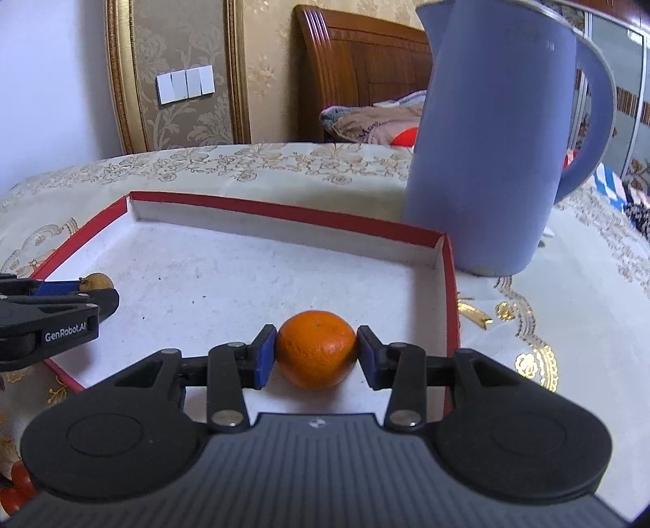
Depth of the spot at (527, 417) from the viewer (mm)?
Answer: It's about 47mm away.
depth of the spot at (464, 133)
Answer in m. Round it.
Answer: It's about 0.20m away.
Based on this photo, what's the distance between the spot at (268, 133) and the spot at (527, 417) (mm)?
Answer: It comes to 1137mm.
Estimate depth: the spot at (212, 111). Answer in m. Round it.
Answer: 0.84m.
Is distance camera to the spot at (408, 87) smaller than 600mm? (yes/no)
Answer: no
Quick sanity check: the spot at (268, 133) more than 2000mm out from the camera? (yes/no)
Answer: no
